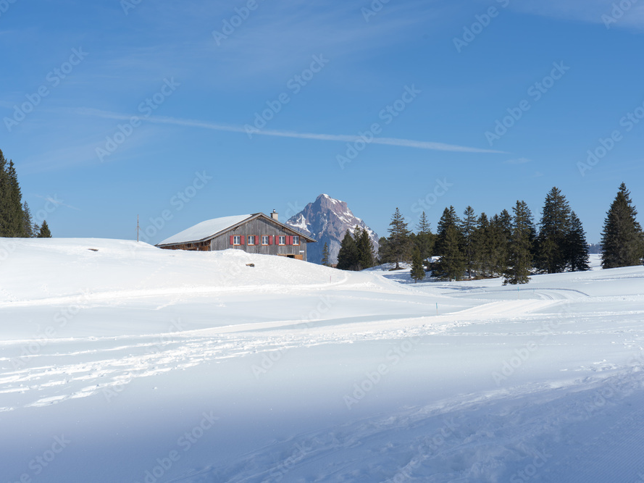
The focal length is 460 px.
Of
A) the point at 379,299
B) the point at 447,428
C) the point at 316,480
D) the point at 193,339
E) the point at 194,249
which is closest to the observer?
the point at 316,480

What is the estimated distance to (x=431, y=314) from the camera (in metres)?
21.6

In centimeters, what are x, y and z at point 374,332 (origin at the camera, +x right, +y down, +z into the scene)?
(185, 317, 1615)

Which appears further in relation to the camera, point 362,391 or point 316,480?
point 362,391

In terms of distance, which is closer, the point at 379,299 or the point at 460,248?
the point at 379,299

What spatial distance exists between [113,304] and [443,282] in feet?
140

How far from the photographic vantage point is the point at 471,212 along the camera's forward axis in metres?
61.9

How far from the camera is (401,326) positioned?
17446 millimetres

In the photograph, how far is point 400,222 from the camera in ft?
258

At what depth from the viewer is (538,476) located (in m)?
4.64

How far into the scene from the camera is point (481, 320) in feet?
61.6

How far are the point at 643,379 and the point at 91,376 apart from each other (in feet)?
34.0

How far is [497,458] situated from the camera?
16.4 ft

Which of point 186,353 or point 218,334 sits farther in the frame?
point 218,334

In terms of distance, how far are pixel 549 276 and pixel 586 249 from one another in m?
23.2

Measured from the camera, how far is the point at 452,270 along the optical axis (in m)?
57.4

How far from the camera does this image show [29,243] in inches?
1294

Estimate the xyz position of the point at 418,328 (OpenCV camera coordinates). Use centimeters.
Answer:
(349, 315, 1667)

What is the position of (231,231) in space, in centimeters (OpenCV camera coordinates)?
(-1015, -113, 5186)

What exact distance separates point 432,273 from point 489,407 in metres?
55.9

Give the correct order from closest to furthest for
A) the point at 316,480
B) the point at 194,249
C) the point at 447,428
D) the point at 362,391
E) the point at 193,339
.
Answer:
the point at 316,480 < the point at 447,428 < the point at 362,391 < the point at 193,339 < the point at 194,249

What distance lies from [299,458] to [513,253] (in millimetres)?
45568

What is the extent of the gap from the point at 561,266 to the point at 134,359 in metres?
62.7
